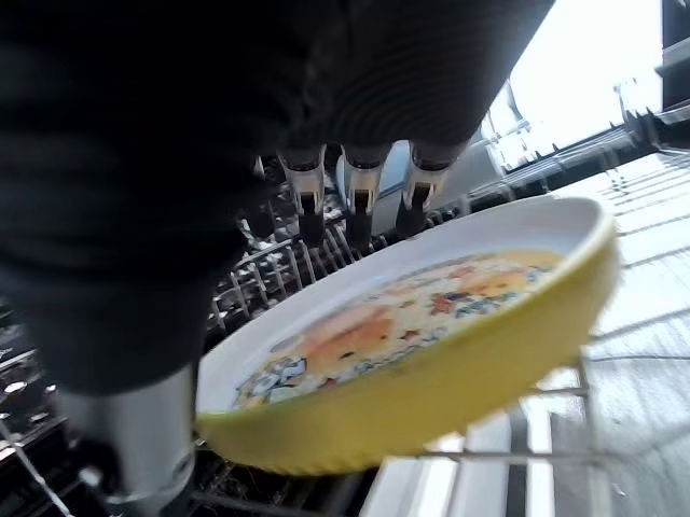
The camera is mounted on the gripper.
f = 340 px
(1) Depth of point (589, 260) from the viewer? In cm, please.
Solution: 11.1
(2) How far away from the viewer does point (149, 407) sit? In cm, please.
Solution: 7.4
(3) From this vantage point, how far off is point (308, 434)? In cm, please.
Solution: 9.5
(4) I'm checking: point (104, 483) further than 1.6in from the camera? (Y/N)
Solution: Y
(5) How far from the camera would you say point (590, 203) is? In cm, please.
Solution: 16.8
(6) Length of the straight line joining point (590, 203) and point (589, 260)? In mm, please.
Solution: 78
